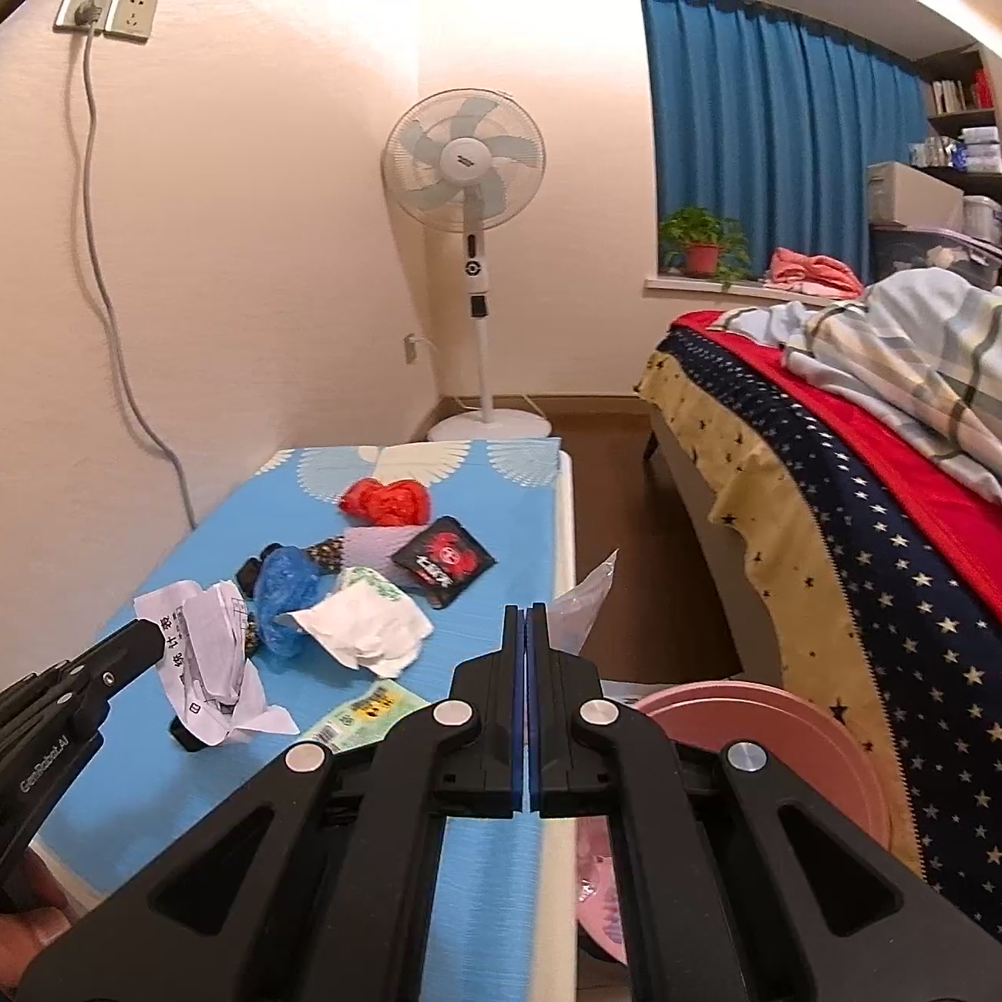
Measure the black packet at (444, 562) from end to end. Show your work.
Actual size: about 6.9 cm
Opposite edges: (418, 533), (467, 587)
Apparent size = sqrt((467 - 418)^2 + (587 - 533)^2) = 73 px
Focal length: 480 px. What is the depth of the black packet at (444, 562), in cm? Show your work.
Distance from the camera = focal length * actual size / apparent size = 480 * 6.9 / 73 = 45.4 cm
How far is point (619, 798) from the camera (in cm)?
6.1
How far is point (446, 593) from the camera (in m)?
0.410
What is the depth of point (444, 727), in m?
0.074
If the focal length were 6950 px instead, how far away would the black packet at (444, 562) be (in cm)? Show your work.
Distance from the camera = focal length * actual size / apparent size = 6950 * 6.9 / 73 = 656.9 cm
